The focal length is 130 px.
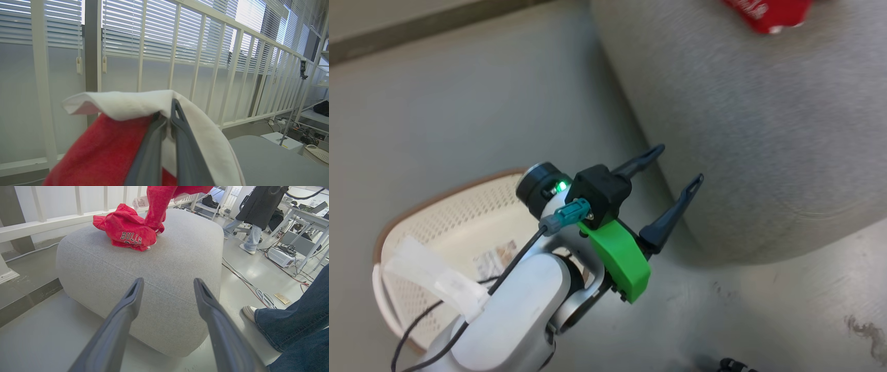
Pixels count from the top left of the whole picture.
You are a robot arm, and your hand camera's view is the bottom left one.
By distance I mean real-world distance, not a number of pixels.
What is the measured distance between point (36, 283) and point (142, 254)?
48.9cm

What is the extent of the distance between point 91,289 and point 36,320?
316 mm

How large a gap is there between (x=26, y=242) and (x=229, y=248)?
2.043m

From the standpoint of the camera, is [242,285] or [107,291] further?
[242,285]

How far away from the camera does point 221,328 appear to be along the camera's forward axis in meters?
0.067

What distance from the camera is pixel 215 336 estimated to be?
7.0cm

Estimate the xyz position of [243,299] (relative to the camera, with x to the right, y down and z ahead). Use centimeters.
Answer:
(59.3, 18.3, 92.8)

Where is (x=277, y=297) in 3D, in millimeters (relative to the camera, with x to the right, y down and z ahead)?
(1003, 204, 1070)

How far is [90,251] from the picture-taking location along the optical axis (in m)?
0.354

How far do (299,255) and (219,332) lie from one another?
2.903 metres

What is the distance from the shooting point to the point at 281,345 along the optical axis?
22.99 inches

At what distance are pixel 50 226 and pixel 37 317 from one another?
401 mm

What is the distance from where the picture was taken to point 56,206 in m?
0.749

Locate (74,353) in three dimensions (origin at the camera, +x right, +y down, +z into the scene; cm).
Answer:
(-30.9, 27.0, 41.4)

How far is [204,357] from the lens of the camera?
51.4 centimetres

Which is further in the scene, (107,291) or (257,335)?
(257,335)

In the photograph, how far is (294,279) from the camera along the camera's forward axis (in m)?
1.544

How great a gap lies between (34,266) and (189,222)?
0.817m

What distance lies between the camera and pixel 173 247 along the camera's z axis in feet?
1.434

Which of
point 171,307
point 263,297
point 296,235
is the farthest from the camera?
point 296,235

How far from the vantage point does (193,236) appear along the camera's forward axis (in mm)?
561

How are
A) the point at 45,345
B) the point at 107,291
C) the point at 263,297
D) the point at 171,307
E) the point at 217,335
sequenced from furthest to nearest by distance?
the point at 263,297 → the point at 45,345 → the point at 107,291 → the point at 171,307 → the point at 217,335

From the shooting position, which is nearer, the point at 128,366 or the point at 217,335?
the point at 217,335
